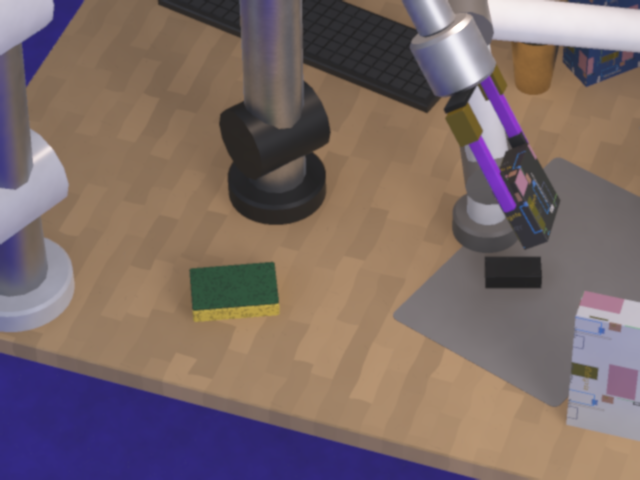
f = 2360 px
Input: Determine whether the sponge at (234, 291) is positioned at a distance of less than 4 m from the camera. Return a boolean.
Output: true
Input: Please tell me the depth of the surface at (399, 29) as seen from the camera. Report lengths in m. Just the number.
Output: 3.2
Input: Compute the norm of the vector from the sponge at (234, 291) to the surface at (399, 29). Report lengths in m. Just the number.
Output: 0.5
